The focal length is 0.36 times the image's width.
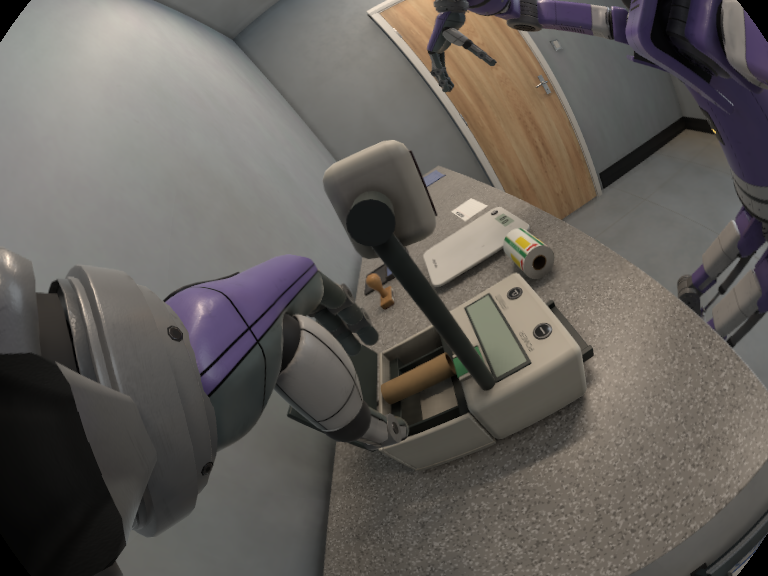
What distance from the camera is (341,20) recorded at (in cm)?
118.1

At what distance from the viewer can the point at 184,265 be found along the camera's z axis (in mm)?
313

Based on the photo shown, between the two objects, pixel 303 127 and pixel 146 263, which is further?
pixel 303 127

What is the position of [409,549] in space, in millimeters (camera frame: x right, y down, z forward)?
(25, 261, 185)

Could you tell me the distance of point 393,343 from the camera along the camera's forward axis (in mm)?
483

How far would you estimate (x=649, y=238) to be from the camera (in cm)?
110.8

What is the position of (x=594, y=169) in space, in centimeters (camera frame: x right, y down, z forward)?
(167.2, -94.1, 158.8)

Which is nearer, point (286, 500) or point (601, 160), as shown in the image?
point (286, 500)

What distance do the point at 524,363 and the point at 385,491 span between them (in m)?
0.219

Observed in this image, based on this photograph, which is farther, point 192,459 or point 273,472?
point 273,472

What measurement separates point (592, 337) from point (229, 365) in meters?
0.331

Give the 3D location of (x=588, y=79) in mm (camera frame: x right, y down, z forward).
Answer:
(1599, -1630, 1270)

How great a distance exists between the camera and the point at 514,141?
156.1cm

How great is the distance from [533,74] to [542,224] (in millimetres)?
1762

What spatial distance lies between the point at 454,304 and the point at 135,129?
2.199 feet

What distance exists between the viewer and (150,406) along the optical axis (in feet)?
0.097

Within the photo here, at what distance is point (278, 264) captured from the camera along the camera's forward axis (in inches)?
4.25

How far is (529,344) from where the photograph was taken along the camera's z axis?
207mm

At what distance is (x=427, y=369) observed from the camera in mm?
262

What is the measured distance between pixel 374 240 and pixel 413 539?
0.935 feet

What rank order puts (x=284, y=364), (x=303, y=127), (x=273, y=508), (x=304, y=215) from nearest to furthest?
1. (x=284, y=364)
2. (x=273, y=508)
3. (x=304, y=215)
4. (x=303, y=127)

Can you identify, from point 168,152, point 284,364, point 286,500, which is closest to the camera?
point 284,364

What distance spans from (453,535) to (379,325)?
0.420m
